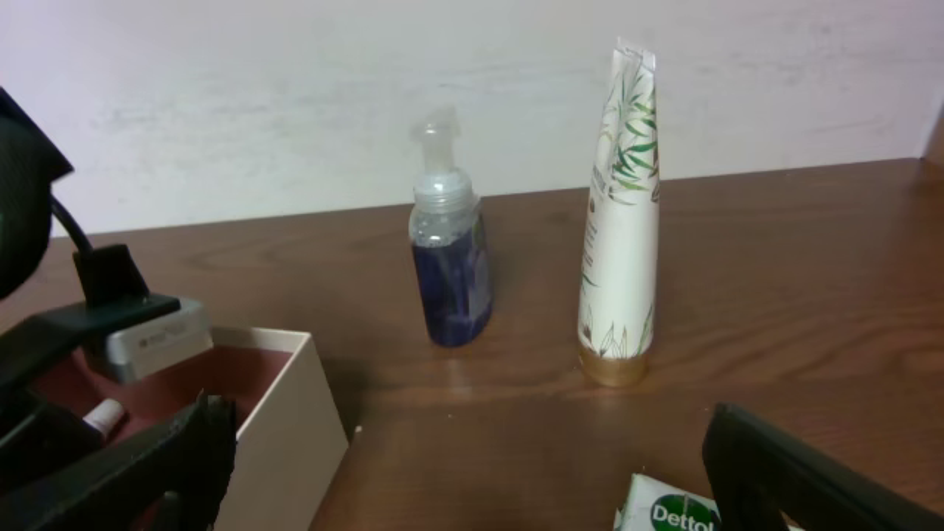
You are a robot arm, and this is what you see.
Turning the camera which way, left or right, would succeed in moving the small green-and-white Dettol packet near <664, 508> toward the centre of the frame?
Right
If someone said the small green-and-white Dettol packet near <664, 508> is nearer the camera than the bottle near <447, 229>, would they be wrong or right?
Right
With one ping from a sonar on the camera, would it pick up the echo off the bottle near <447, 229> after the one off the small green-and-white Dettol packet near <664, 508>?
Yes
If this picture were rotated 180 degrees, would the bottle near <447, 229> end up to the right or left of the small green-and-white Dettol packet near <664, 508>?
Right
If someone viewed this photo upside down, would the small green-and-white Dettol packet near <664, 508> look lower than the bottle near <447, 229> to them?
No
